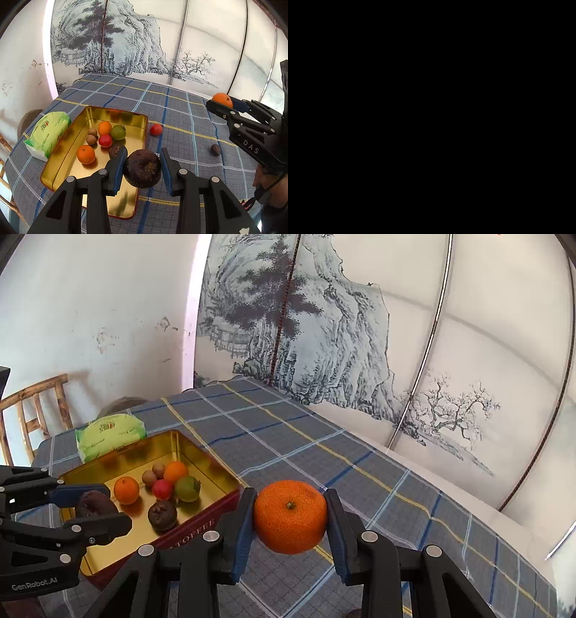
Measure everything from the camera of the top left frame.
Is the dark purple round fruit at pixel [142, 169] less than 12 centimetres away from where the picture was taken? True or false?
True
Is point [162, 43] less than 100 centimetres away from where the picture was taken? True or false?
True
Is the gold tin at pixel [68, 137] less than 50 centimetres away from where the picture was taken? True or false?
True
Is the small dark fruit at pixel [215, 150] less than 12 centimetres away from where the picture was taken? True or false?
False
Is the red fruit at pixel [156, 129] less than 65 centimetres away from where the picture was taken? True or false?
True
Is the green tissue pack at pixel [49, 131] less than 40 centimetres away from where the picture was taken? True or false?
True
